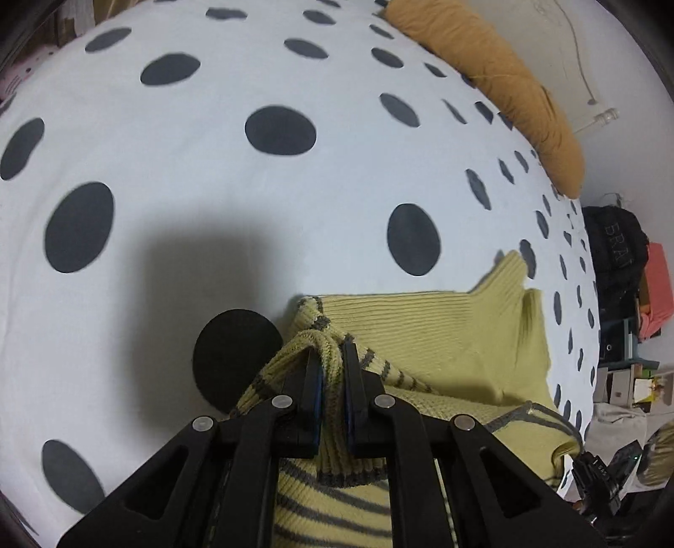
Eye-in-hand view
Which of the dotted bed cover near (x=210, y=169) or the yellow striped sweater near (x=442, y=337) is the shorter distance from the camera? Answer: dotted bed cover
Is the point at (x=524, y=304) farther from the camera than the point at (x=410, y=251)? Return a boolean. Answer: true
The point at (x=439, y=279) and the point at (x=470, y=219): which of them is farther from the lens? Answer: point at (x=470, y=219)
